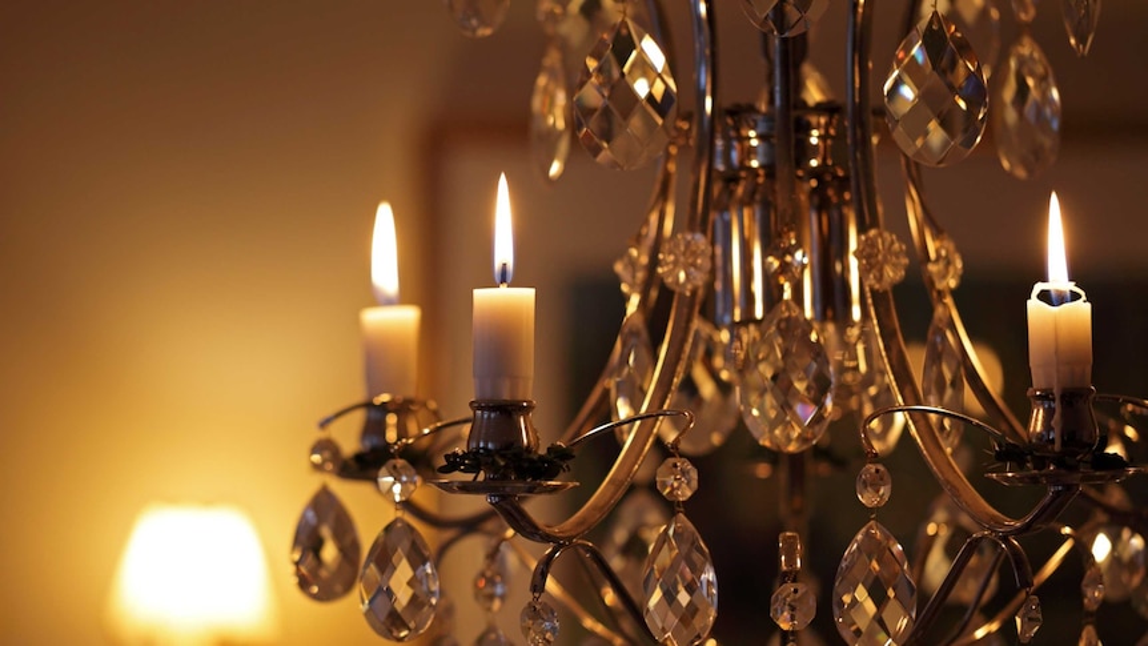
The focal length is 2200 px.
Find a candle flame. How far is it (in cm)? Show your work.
Pixel: (502, 236)
Opposite edges: (502, 173), (504, 284)
Size in the image = sqrt((504 - 502)^2 + (284 - 173)^2) = 111 px
Physical size ≈ 3.9 cm
Depth = focal length * physical size / size in the image = 2200 * 3.9 / 111 = 77.3 cm
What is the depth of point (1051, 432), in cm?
71.3
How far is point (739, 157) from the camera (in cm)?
91.6
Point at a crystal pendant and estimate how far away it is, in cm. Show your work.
Pixel: (936, 95)
Opposite edges: (934, 11), (938, 165)
Size in the image = sqrt((938 - 934)^2 + (165 - 11)^2) = 154 px
Physical size ≈ 5.1 cm
Depth = focal length * physical size / size in the image = 2200 * 5.1 / 154 = 72.9 cm
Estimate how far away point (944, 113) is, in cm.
72.3
